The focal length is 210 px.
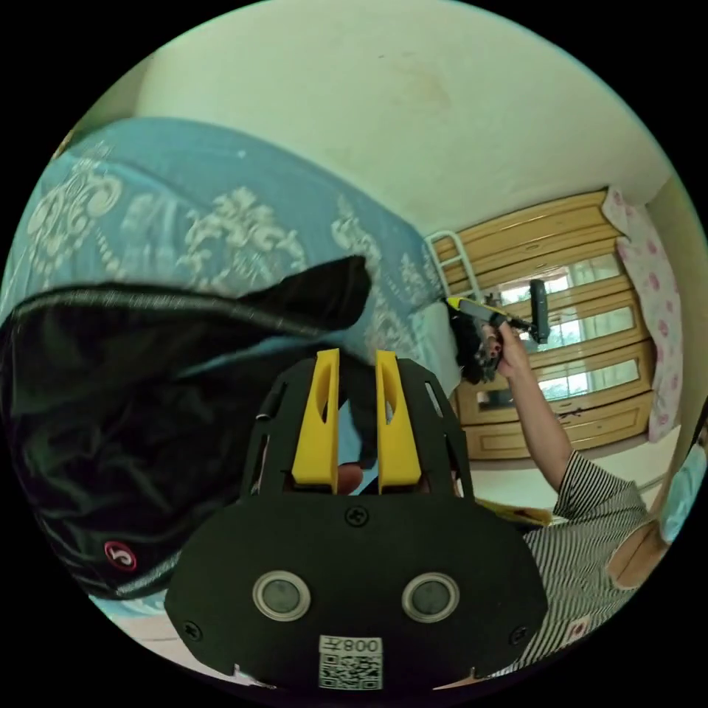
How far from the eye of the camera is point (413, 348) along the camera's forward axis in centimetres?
64.1

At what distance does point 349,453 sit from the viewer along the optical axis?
34.4cm

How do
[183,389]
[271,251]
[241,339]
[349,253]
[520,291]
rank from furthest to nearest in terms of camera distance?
[520,291], [349,253], [271,251], [241,339], [183,389]

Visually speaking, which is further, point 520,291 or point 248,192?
point 520,291

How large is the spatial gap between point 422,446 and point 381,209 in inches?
36.87

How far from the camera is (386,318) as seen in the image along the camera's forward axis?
0.55 m

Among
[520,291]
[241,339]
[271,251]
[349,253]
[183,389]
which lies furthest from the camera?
[520,291]

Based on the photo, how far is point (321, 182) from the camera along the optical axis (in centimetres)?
45.1

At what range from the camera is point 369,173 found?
22.26 inches

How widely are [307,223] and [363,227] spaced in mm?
257

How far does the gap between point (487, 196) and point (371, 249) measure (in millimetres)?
844

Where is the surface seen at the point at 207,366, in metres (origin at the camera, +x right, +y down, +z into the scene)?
(-0.178, 0.007, 0.210)

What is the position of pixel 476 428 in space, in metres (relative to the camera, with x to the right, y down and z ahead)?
(0.858, 0.498, 1.313)

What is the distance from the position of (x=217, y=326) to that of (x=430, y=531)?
25.5 cm

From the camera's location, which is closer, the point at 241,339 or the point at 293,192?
the point at 241,339

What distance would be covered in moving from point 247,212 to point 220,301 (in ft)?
0.66

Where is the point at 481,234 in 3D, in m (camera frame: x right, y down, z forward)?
(0.763, -0.775, 1.008)

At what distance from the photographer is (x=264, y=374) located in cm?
26.4

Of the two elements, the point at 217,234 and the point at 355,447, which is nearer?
the point at 217,234

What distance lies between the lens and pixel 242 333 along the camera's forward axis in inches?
9.12

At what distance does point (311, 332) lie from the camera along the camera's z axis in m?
0.31

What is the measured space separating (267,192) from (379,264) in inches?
14.85

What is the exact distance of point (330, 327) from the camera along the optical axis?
33.8 centimetres
